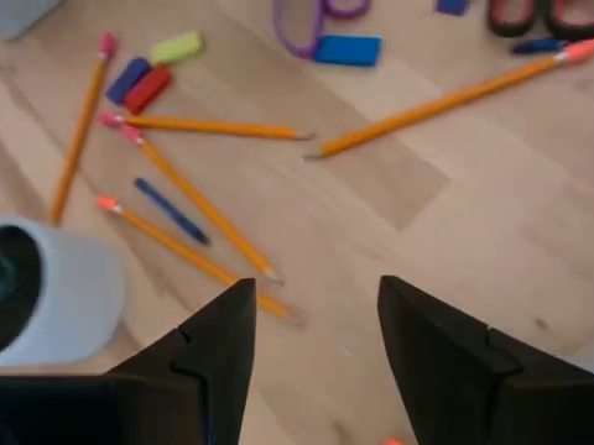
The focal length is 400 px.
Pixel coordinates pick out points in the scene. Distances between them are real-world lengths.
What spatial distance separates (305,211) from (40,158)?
0.263 metres

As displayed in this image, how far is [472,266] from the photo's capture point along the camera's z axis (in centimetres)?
24.8

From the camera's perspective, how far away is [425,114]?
27.6cm

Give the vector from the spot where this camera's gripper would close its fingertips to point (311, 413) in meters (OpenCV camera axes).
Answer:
(0.003, 0.100, 0.138)

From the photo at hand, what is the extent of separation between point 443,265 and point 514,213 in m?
0.053

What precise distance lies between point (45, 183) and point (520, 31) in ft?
1.295

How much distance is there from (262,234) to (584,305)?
19.7 cm

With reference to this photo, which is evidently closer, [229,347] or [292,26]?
[229,347]

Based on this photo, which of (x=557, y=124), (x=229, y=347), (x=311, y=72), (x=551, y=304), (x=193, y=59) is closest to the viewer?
(x=229, y=347)

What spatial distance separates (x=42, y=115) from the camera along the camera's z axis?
374 millimetres

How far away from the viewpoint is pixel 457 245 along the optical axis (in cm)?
25.3

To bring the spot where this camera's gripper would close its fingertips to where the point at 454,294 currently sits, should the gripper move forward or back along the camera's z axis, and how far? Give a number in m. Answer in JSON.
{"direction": "forward", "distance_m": 0.136}

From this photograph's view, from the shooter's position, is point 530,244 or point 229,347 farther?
point 530,244

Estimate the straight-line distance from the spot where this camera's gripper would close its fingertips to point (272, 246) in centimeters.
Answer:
17.4

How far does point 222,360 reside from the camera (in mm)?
66

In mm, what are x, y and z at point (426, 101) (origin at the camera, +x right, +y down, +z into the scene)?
(89, -84, 282)

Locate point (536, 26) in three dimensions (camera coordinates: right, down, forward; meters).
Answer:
(0.160, -0.131, 0.274)

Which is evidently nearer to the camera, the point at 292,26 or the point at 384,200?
the point at 384,200

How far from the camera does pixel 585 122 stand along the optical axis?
0.830 feet

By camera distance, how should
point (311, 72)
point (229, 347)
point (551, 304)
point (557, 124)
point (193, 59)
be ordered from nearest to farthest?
1. point (229, 347)
2. point (551, 304)
3. point (557, 124)
4. point (311, 72)
5. point (193, 59)

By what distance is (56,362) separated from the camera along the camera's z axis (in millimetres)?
275

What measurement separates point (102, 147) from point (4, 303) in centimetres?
15.4

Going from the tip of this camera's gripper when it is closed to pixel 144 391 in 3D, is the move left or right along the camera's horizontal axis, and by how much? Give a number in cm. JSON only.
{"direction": "left", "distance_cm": 2.0}

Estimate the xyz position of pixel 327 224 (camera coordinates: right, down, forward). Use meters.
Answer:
(0.020, 0.001, 0.277)

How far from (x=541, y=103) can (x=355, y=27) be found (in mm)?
142

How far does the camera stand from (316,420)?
245 millimetres

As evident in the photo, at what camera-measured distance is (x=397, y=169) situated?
275mm
